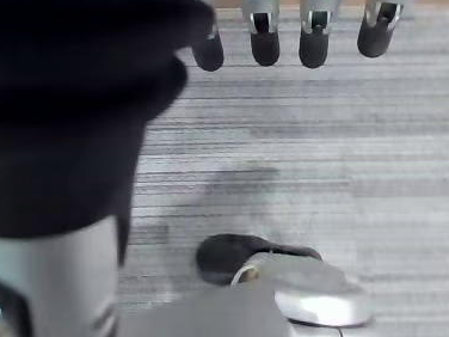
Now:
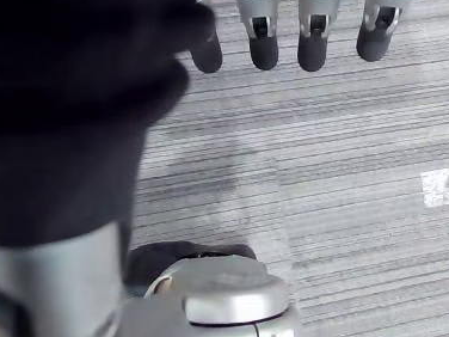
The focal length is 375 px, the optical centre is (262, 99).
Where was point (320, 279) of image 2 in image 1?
[386, 297]
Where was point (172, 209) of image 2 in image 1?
[247, 203]
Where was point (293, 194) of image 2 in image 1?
[365, 207]
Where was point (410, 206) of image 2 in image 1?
out of view
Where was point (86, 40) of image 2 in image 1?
on the gripper
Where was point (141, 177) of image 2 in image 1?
[222, 169]
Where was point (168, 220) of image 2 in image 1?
[243, 213]
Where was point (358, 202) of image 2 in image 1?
[432, 226]
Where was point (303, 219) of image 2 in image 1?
[374, 233]
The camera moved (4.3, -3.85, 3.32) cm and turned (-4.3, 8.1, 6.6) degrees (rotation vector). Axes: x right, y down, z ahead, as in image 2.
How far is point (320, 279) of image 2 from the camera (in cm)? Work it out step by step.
Match in image 1: (386, 297)
Lens distortion: small
With the camera's turn undone = (386, 297) rotated by (4.3, -8.1, -6.6) degrees = (345, 244)
Parallax in y = 244 - 279 = -35 px
Pixels from centre = 244 - 99 = 145 px
Depth = (focal length * move down - pixels from centre * move ahead) / parallax = (375 * (-3.85) - 145 * 3.32) / (-35) = (-1443.75 - 481.4) / (-35) = -1925.15 / (-35) = 55.0 cm
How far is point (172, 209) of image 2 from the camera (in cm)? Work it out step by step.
Match in image 1: (247, 203)
Lens distortion: small
With the camera's turn undone = (247, 203) rotated by (4.3, -8.1, -6.6) degrees = (205, 179)
Parallax in x = 205 - 172 = 33 px
Pixels from centre = 205 - 262 = -57 px
Depth = (focal length * move right - pixels from centre * move ahead) / parallax = (375 * 4.3 - (-57) * 3.32) / 33 = (1612.5 - (-189.24)) / 33 = 1801.74 / 33 = 54.6 cm
